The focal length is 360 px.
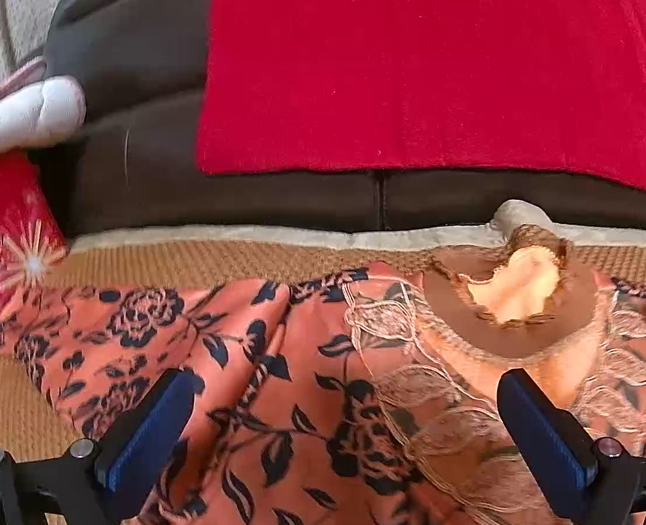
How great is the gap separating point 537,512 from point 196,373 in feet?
0.708

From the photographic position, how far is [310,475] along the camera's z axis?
169 mm

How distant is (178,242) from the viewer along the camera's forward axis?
1.323 ft

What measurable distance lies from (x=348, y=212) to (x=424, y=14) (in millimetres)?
258

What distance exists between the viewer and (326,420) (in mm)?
194

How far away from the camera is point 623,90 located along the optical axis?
267mm

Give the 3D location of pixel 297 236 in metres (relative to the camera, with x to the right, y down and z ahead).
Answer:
(-0.029, -0.030, 0.400)

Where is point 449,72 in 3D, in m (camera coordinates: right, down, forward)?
(0.134, -0.206, 0.328)

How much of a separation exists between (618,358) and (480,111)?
0.282 meters

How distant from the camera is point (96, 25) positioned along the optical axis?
437mm

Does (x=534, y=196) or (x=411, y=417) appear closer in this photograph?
(x=411, y=417)

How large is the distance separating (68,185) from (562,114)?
2.316 ft

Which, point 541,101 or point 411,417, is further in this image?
point 541,101

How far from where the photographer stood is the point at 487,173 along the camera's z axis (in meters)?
0.372

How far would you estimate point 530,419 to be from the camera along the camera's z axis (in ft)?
0.263

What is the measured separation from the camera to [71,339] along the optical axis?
0.258 m

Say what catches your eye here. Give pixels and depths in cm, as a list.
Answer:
- floral blouse (287, 427): 19.3 cm
- woven mat (241, 259): 35.8 cm
- sofa (142, 160): 43.7 cm
- red cloth (462, 61): 32.0 cm

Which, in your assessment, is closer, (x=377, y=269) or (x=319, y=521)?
(x=319, y=521)
